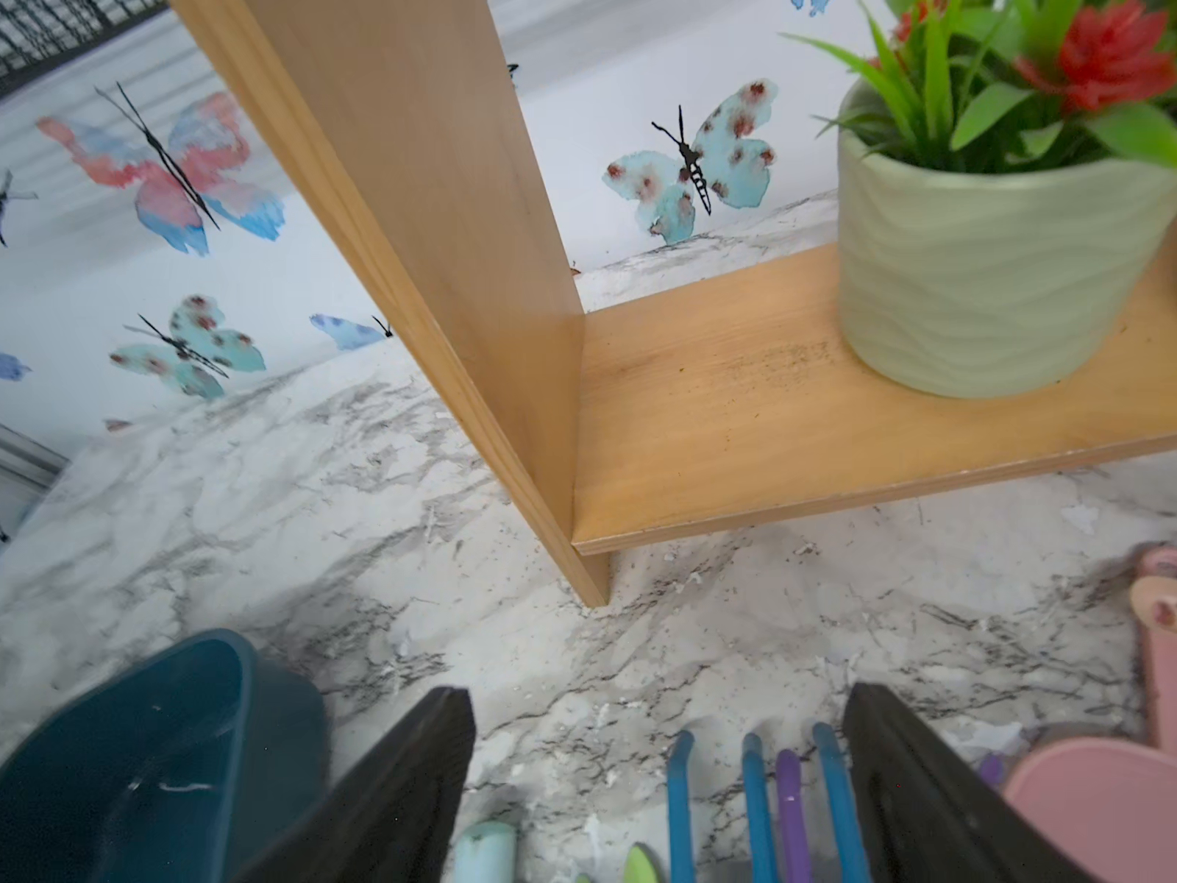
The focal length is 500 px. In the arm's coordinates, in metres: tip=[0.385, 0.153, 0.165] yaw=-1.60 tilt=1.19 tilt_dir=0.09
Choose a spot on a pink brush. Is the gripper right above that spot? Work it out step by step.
Pink brush: pixel (1167, 814)
Going straight down, the gripper lands at: (743, 809)
Error right in the picture ≈ 0.143 m
Error up in the picture ≈ -0.004 m
Picture right, in the arm's axes = (cos(yaw), sin(yaw)) = (cos(-1.60), sin(-1.60)) = (-0.029, -1.000)
Picture up, in the arm's axes = (-sin(yaw), cos(yaw)) = (1.000, -0.029)
Move = error right * picture right + error up * picture up = 0.143 * (-0.029, -1.000) + (-0.004) * (1.000, -0.029) = (-0.008, -0.143) m
New position = tip + move = (0.385, 0.153) + (-0.008, -0.143) = (0.377, 0.010) m
Distance to move = sqrt((-0.008)^2 + (-0.143)^2) = 0.143 m
Lined up (within 0.02 m)? 0.143 >= 0.02, so no
